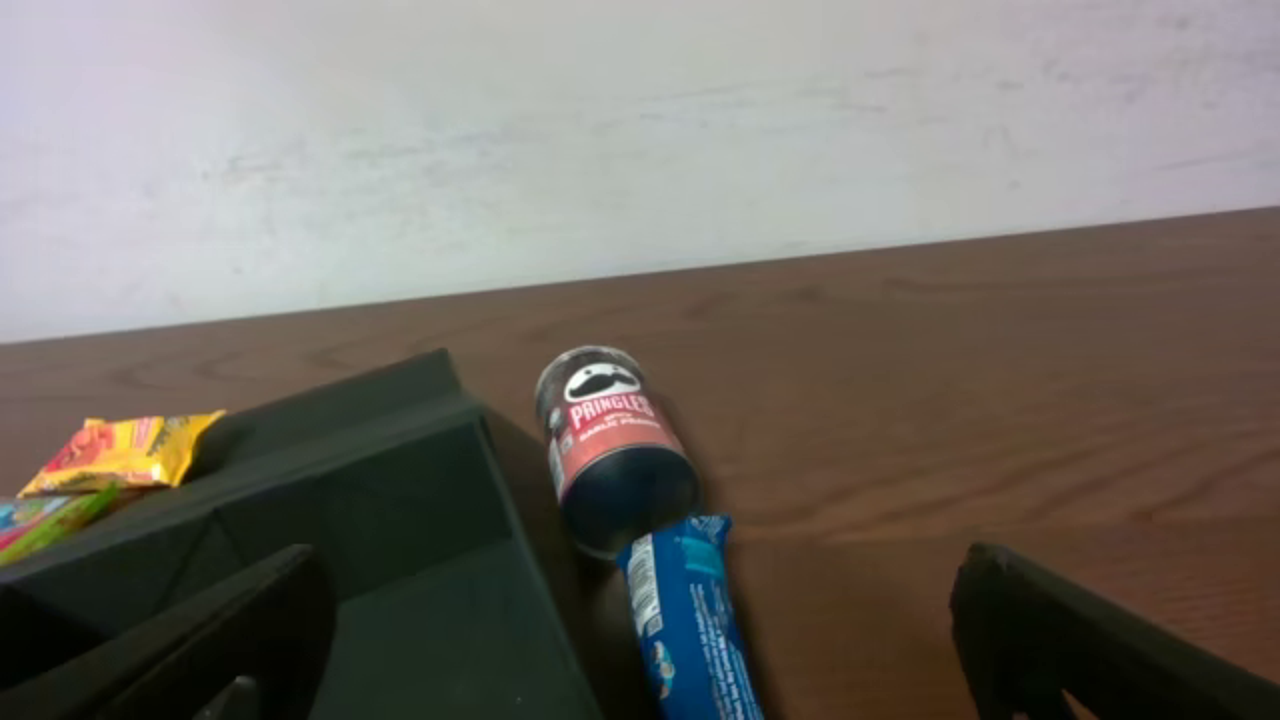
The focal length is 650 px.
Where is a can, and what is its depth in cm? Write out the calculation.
Pixel: (625, 477)
Endpoints: (553, 474), (662, 415)
Size in pixels = sqrt((662 - 553)**2 + (474 - 415)**2) = 124 px
Actual size ~ 5.9 cm
Distance = focal length * actual size / size in pixels = 650 * 5.9 / 124 = 30.9 cm
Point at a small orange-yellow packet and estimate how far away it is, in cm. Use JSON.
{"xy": [135, 453], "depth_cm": 42.1}
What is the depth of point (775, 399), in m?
0.417
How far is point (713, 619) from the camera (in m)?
0.237
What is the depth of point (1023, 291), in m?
0.490
